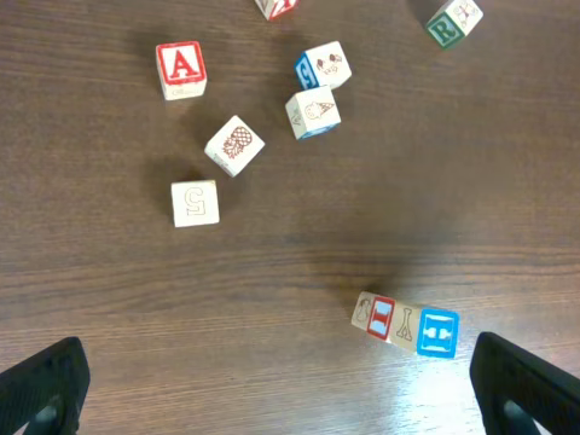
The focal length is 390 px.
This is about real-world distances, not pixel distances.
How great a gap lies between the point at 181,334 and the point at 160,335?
0.02 m

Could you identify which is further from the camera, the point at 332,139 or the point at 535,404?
the point at 332,139

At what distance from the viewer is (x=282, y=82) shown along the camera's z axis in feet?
1.09

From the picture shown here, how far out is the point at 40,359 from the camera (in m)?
0.08

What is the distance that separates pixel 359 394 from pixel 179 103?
282mm

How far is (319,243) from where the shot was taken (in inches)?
13.03

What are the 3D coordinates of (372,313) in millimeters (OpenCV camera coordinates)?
(63, 74, 302)

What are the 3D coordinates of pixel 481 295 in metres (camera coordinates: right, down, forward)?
(0.183, 0.075, 0.376)

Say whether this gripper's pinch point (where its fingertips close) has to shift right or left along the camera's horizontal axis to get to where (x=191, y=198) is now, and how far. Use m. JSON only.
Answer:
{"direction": "left", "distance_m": 0.066}

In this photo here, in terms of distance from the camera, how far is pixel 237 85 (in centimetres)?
32.0

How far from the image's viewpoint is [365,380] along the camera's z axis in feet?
1.10

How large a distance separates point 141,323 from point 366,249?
0.19m

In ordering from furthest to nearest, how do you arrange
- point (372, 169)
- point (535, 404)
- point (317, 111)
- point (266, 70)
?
point (372, 169), point (266, 70), point (317, 111), point (535, 404)

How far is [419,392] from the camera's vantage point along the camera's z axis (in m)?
0.35

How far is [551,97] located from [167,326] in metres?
0.45

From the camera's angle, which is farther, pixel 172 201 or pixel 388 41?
pixel 388 41

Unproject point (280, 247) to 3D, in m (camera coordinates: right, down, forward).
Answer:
(-0.008, 0.024, 0.320)

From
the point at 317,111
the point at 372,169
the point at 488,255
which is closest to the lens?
the point at 317,111

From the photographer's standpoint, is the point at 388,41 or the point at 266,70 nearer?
the point at 266,70

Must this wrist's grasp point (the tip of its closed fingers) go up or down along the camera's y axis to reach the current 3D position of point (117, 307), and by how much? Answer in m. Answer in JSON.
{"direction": "down", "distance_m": 0.031}

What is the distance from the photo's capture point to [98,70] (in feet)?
0.95

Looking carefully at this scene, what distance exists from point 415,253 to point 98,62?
30.4cm

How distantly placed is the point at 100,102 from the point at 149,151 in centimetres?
5.0

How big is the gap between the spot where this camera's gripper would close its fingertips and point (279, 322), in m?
0.23

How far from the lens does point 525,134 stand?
1.333ft

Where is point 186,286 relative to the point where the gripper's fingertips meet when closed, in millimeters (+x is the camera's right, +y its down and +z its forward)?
(-76, 19, 201)

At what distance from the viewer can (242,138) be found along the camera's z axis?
11.27 inches
